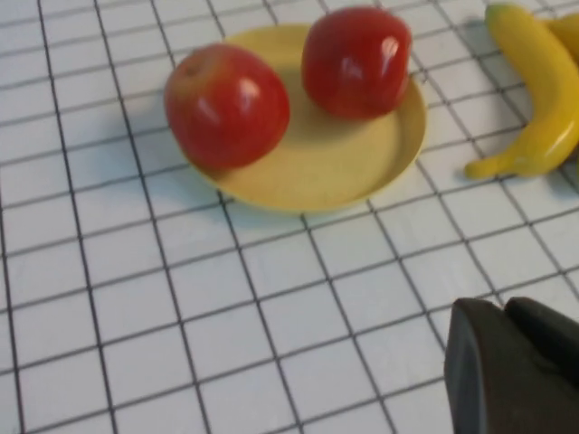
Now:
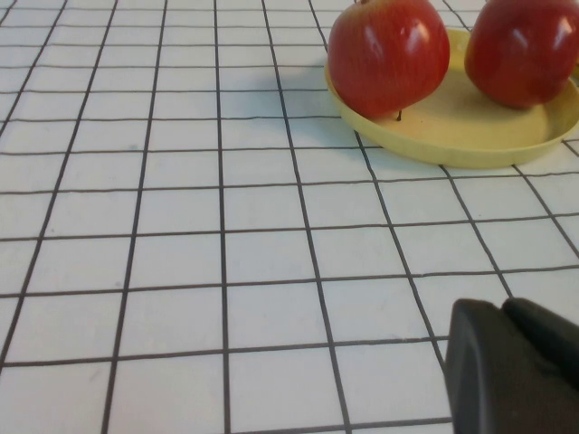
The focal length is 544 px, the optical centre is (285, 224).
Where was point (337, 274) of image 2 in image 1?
[214, 371]
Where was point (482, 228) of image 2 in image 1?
[339, 285]
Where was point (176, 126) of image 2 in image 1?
[29, 213]
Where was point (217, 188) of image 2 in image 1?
[85, 291]
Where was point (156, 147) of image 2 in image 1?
[14, 248]
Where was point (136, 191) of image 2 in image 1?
[6, 312]
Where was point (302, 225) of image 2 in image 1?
[174, 319]
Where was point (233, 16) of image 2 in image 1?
[64, 25]
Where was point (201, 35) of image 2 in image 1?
[30, 65]
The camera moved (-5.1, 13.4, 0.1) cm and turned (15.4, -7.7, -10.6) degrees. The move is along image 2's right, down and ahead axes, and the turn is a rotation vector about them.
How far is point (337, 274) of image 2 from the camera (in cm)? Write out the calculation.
Match in image 1: (214, 371)
Lens distortion: small
Corrected for the turn = (214, 371) rotated by (-15.4, 7.7, 10.6) degrees = (241, 530)
Parallax in y = 530 - 274 = 256 px
Pixels from centre = 530 - 224 = 306 px
Depth = (focal length * move down - pixels from centre * move ahead) / parallax = (544 * 13.4 - 306 * 0.1) / 256 = (7289.6 - 30.6) / 256 = 7259 / 256 = 28.4 cm
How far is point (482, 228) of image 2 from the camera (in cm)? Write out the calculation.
Match in image 1: (339, 285)
Lens distortion: small
Corrected for the turn = (339, 285) rotated by (-15.4, 7.7, 10.6) degrees = (393, 461)
Parallax in y = 461 - 228 = 233 px
Pixels from centre = 461 - 224 = 237 px
Depth = (focal length * move down - pixels from centre * move ahead) / parallax = (544 * 13.4 - 237 * 0.1) / 233 = (7289.6 - 23.7) / 233 = 7265.9 / 233 = 31.2 cm
